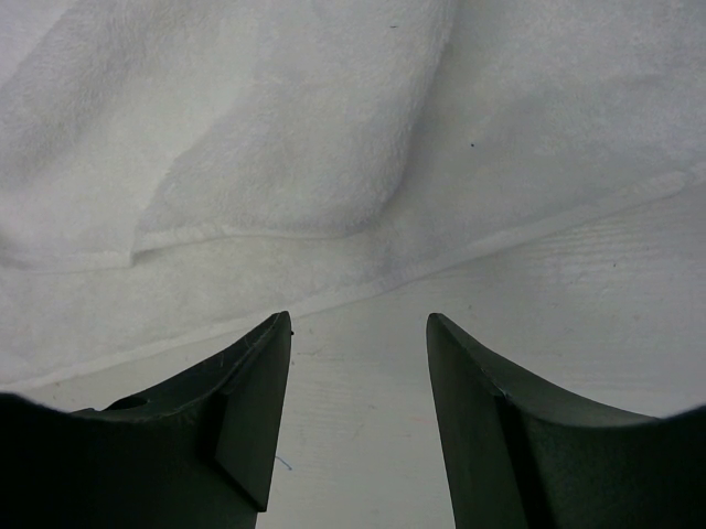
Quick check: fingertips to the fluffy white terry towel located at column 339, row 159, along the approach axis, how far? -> Still 3.4 inches.
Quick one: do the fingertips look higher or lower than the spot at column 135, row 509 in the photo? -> In the photo, the fingertips appear higher than the spot at column 135, row 509.
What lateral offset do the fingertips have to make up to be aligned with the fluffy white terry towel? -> 0.4 inches to the left.
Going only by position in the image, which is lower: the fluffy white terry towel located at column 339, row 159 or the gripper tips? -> The gripper tips are lower in the image.
